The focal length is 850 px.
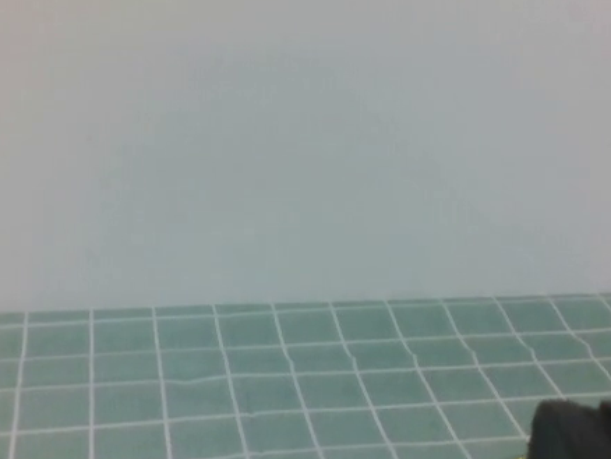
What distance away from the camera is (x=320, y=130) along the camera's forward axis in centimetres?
62.6

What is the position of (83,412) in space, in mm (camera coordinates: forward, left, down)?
(561, 148, 122)

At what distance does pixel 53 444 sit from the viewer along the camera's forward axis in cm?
53.1

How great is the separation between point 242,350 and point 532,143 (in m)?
0.275

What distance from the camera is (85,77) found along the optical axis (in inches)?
22.50

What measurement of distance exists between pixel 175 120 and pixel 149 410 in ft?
0.665

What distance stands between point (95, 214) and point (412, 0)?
0.273 metres

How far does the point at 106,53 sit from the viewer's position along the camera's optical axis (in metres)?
0.565

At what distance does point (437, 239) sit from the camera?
698 millimetres

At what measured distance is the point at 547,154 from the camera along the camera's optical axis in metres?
0.674

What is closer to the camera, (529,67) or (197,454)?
(197,454)

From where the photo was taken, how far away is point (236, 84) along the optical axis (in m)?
0.594

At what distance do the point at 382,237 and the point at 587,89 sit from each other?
0.622 feet

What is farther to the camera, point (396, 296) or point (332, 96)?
point (396, 296)

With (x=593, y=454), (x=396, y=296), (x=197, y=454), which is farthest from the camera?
(x=396, y=296)

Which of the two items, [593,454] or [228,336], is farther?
[228,336]

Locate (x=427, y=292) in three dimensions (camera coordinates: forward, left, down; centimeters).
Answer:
(72.6, -10.4, 5.4)

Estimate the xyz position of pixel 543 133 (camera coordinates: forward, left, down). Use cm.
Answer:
(66.4, -18.3, -7.4)

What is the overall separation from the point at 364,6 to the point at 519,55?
0.125 meters

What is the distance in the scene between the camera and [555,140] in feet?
2.193

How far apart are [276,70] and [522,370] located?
0.966ft

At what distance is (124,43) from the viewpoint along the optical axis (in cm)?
56.4

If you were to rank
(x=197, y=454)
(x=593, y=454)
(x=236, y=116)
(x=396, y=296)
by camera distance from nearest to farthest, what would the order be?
(x=593, y=454)
(x=197, y=454)
(x=236, y=116)
(x=396, y=296)
